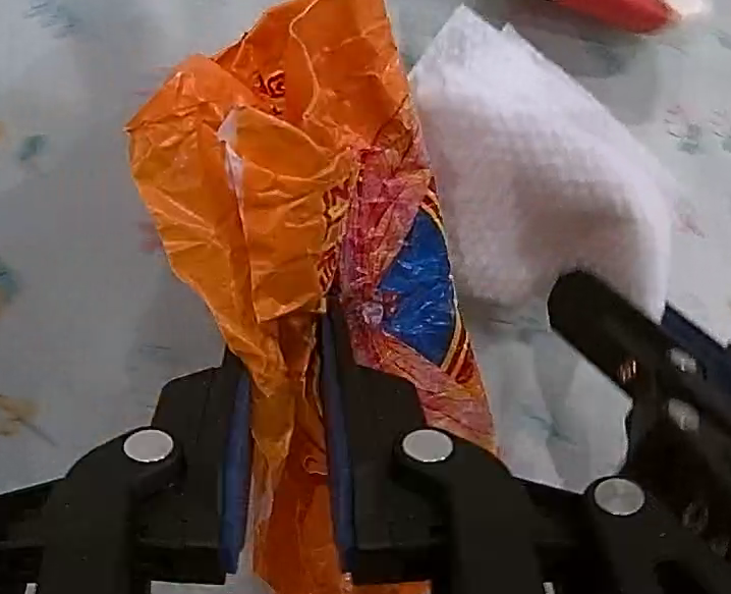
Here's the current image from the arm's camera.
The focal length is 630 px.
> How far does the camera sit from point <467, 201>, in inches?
6.2
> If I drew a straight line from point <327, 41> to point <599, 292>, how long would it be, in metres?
0.092
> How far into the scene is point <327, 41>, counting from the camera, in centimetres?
11.9
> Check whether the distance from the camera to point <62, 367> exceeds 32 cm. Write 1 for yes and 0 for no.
0
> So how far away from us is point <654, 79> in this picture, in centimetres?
22.3
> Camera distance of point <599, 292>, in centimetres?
15.3
